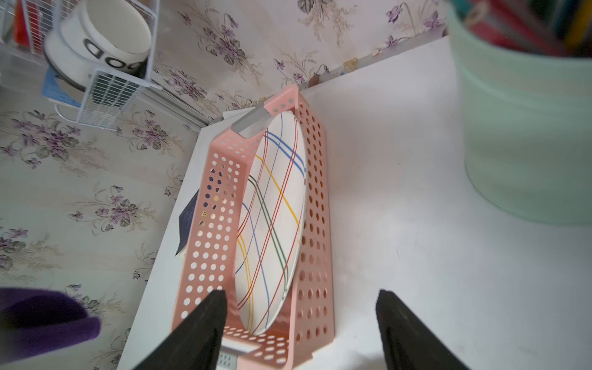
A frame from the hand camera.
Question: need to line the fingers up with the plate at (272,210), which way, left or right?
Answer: Left

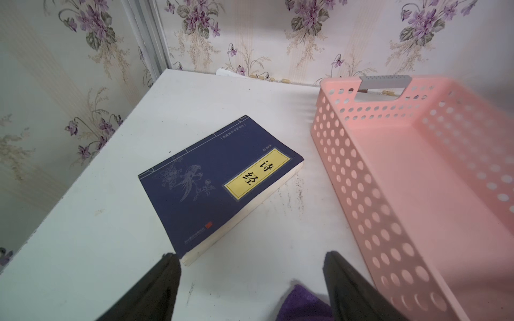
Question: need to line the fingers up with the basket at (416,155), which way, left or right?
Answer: Right

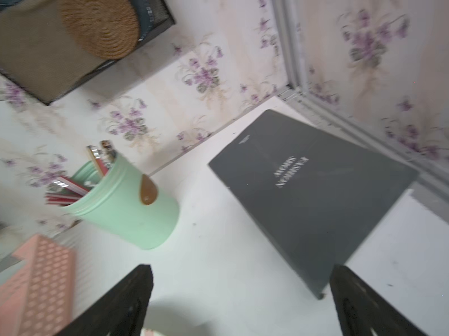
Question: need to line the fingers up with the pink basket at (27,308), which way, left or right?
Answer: Left

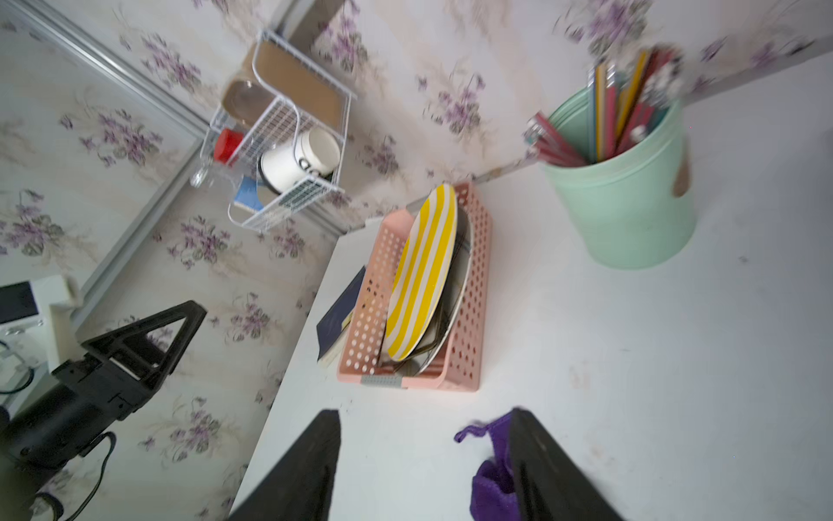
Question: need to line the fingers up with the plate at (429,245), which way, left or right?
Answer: Right

